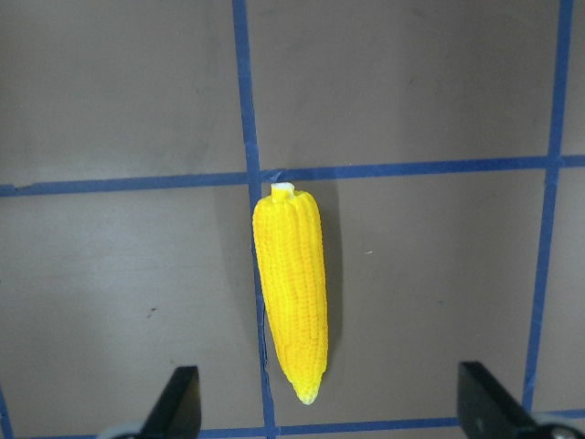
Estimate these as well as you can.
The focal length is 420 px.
| the corn near (293,294) left or right of hand | left |
| TCP to the corn near (293,294) along tool axis (cm) | 14.9 |
